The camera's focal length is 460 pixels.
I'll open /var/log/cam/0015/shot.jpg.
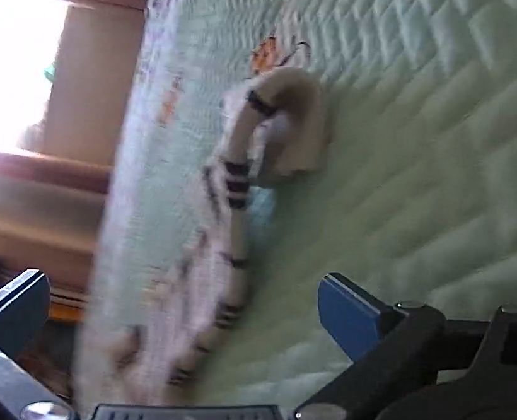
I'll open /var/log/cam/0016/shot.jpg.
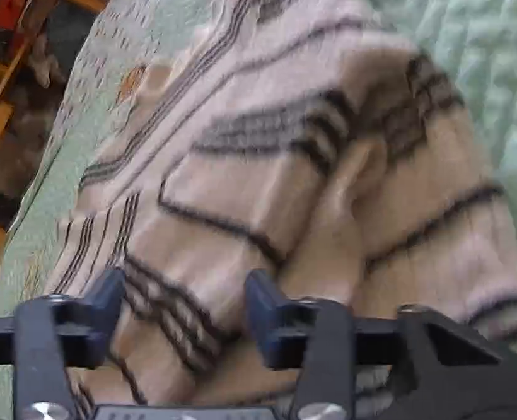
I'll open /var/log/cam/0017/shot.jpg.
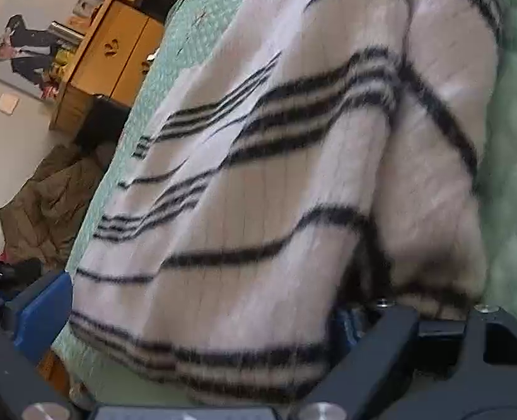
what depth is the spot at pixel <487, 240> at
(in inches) 5.3
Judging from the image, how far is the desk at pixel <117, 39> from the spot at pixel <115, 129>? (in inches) 15.1
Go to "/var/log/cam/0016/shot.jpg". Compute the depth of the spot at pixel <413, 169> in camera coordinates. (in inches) 5.7
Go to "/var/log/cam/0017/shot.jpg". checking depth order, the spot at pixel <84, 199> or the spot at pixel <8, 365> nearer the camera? spot at pixel <8, 365>
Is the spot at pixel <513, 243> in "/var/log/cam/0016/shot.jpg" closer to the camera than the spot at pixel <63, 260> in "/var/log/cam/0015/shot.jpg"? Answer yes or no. yes
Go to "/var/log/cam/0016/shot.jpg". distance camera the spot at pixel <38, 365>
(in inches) 2.7
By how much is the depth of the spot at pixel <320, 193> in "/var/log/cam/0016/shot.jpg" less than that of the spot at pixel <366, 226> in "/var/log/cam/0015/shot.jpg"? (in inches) 1.2
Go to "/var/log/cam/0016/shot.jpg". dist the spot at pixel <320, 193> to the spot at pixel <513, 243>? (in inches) 2.4
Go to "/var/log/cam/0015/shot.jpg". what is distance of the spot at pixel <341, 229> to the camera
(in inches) 7.7
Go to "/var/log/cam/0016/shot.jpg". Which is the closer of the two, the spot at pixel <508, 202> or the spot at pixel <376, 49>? spot at pixel <508, 202>
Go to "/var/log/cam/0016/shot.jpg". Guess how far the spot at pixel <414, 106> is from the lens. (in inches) 5.8
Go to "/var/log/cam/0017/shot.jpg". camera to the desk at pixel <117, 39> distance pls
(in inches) 66.2
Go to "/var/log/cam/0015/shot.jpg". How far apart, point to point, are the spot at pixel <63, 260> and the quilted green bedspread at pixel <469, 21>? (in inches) 97.6
